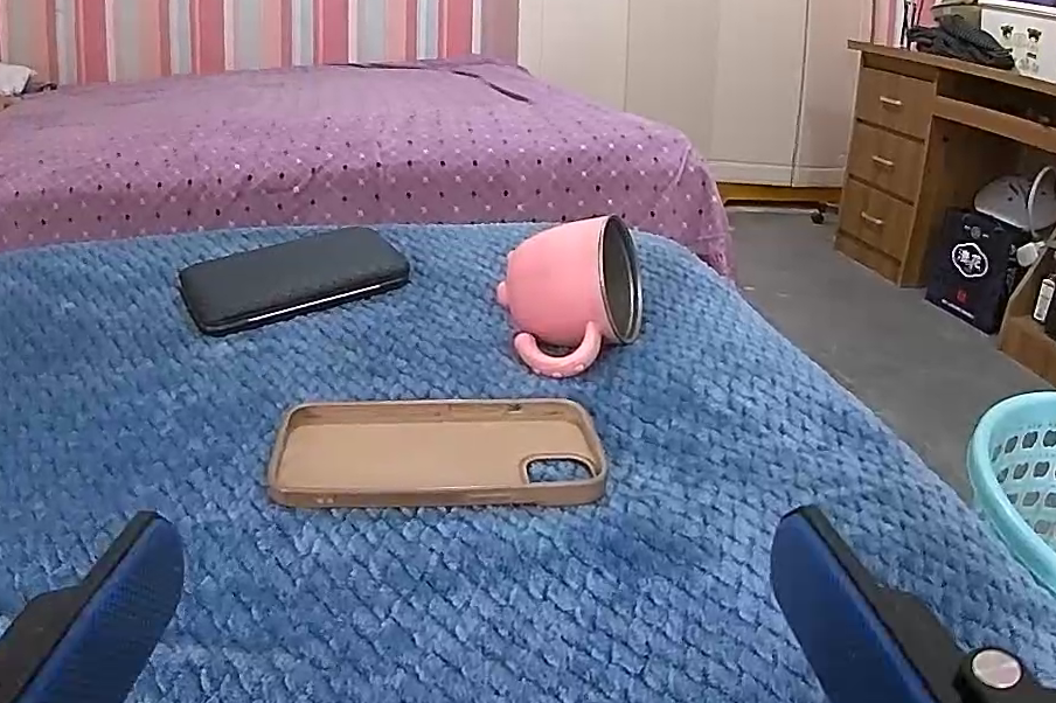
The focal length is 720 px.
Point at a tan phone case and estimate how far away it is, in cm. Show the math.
Position in the image: (436, 453)
Opposite edges: (270, 455), (604, 451)
Apparent size = sqrt((604 - 270)^2 + (455 - 451)^2) = 334 px
True size: about 15.7 cm
Distance from the camera = focal length * true size / apparent size = 720 * 15.7 / 334 = 33.8 cm
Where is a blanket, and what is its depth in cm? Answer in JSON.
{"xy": [428, 695], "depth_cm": 20.8}
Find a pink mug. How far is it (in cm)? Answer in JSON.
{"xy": [574, 298], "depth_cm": 41.0}
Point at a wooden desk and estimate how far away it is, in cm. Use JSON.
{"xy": [953, 181], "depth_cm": 188.1}
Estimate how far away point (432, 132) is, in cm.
118.7
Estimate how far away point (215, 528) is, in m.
0.277
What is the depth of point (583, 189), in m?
1.169
